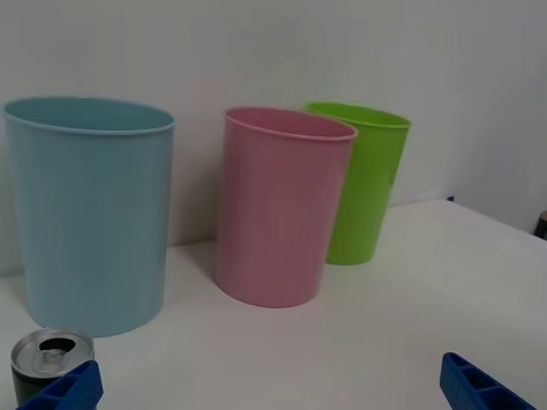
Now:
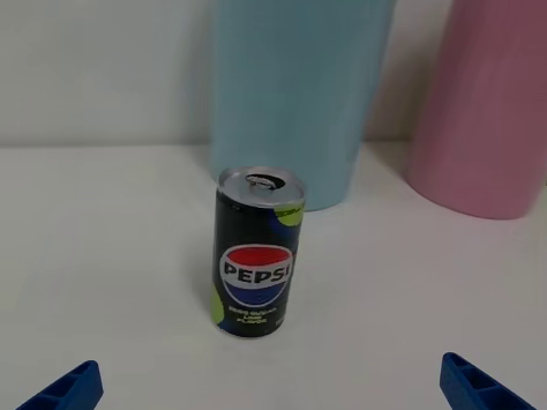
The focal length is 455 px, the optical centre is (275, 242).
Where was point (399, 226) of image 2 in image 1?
[207, 330]
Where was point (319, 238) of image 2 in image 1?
[134, 358]
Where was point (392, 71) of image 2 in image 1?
[194, 186]
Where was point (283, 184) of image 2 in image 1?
[73, 345]
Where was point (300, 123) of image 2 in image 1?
[102, 263]
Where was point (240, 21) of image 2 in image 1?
[33, 188]
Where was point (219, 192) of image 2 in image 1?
[14, 368]
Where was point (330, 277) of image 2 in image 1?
[143, 397]
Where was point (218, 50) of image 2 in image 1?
[18, 206]
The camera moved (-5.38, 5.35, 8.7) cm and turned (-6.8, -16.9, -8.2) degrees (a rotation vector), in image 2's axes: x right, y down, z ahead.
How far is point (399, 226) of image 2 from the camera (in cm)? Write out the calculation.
Same point in image 1: (207, 330)
Lens distortion: small
Corrected for the turn = (207, 330) rotated by (6.8, 16.9, 8.2) degrees = (334, 274)
Shift in x = 334 - 399 = -65 px
Pixels from centre = 334 - 275 = 59 px
Depth = (focal length × move right - pixels from centre × move ahead) / shift = (455 × (-5.38) - 59 × 8.7) / (-65) = (-2447.9 - 513.3) / (-65) = -2961.2 / (-65) = 45.6 cm
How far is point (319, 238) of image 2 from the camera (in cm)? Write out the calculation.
Same point in image 1: (134, 358)
Lens distortion: small
Corrected for the turn = (134, 358) rotated by (6.8, 16.9, 8.2) degrees = (263, 287)
Shift in x = 263 - 319 = -56 px
Pixels from centre = 263 - 275 = -12 px
Depth = (focal length × move right - pixels from centre × move ahead) / shift = (455 × (-5.38) - (-12) × 8.7) / (-56) = (-2447.9 - (-104.4)) / (-56) = -2343.5 / (-56) = 41.8 cm
